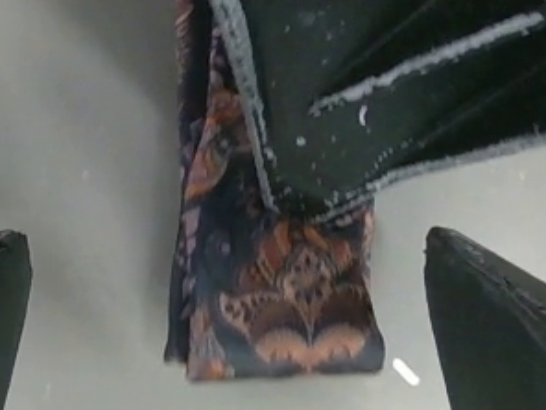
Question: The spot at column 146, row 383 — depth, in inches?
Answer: The spot at column 146, row 383 sits about 6.9 in away.

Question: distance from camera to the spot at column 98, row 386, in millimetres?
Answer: It's 174 mm away.

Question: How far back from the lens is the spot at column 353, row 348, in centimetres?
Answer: The depth is 16.6 cm.

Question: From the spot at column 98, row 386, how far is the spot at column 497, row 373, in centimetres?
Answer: Just about 9.8 cm.

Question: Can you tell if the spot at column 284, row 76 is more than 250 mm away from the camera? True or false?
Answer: false

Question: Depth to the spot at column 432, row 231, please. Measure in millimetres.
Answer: It's roughly 158 mm from the lens.

